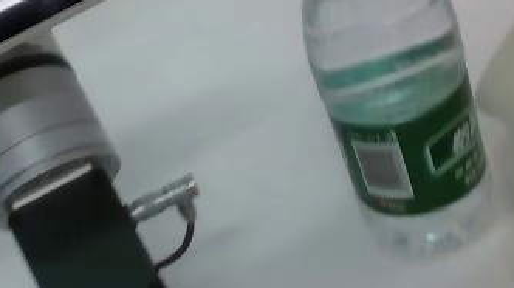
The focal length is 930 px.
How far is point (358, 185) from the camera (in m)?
0.416
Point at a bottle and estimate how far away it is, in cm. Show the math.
Pixel: (390, 102)
Opposite edges: (312, 71), (461, 34)
Size in the image = √((461 - 312)² + (71 - 34)²) = 154 px
Actual size ≈ 5.8 cm
Distance = focal length · actual size / size in the image = 930 · 5.8 / 154 = 35.0 cm
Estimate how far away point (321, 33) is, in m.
0.371
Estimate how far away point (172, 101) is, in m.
0.598
